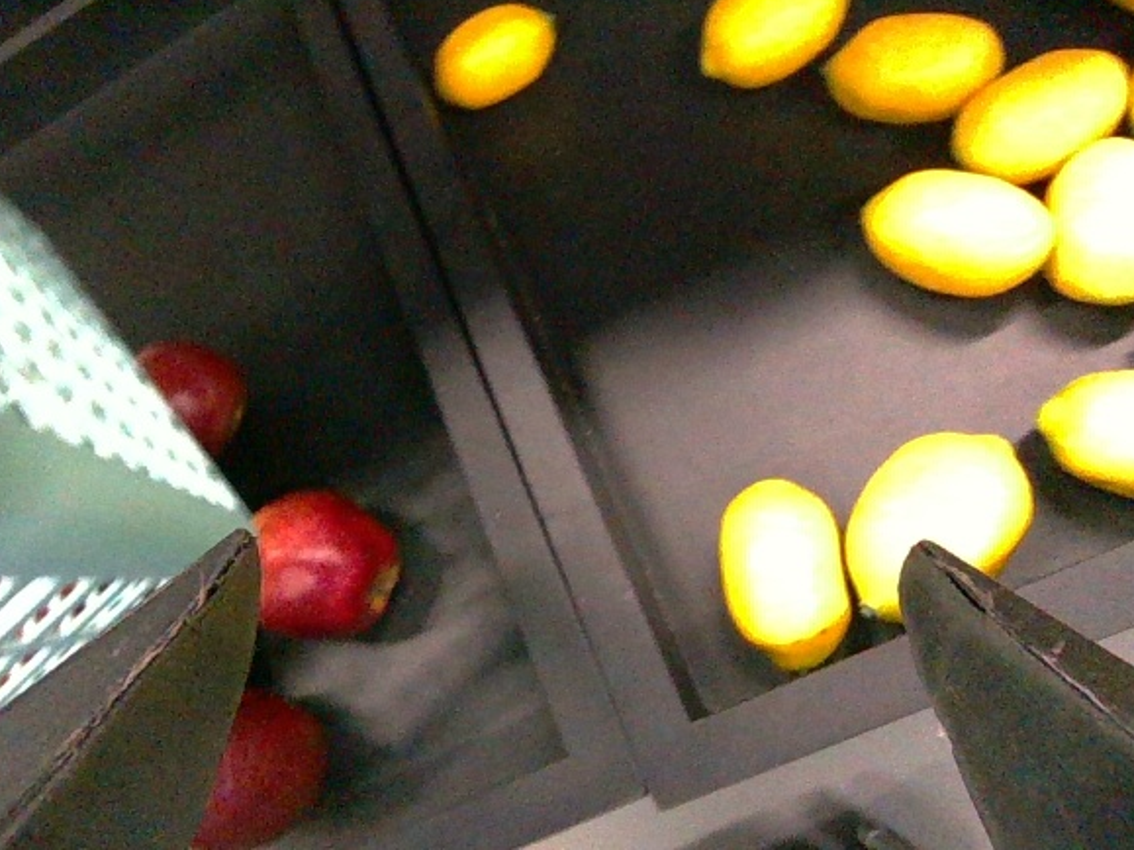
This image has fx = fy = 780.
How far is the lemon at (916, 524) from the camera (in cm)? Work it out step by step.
Real size ≈ 8.0 cm
Edge pixels: (846, 559), (1024, 472)
Size in pixels = sqrt((1024 - 846)^2 + (559 - 472)^2) = 198 px
Depth = focal length * real size / size in pixels = 780 * 8.0 / 198 = 31.5 cm
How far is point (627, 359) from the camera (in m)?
0.438
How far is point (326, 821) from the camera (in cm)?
39.5
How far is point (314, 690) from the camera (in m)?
0.423
